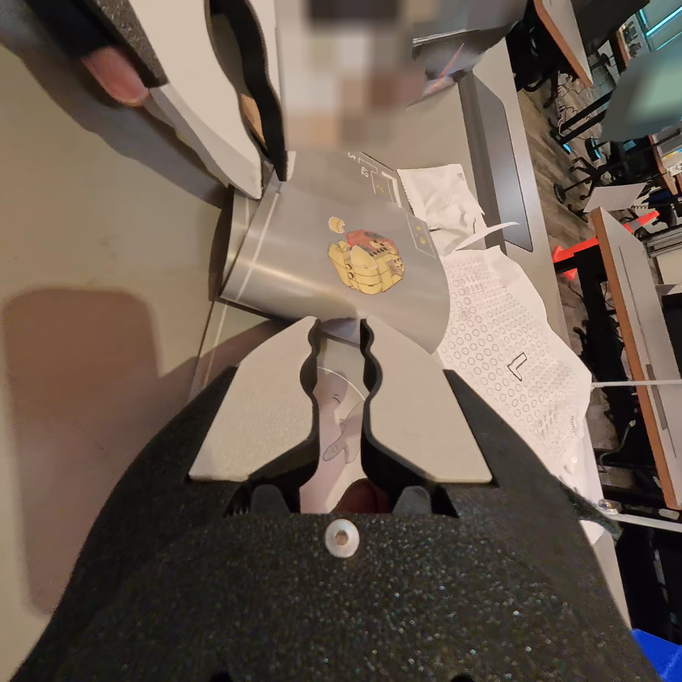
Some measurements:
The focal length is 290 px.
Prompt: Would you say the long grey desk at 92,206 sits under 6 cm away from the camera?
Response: no

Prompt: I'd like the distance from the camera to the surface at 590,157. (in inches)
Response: approximately 173.5 in

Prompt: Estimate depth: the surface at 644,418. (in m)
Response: approximately 1.099 m

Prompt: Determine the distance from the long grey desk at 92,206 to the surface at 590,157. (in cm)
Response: approximately 644.5 cm

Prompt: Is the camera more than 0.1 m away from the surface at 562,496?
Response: no

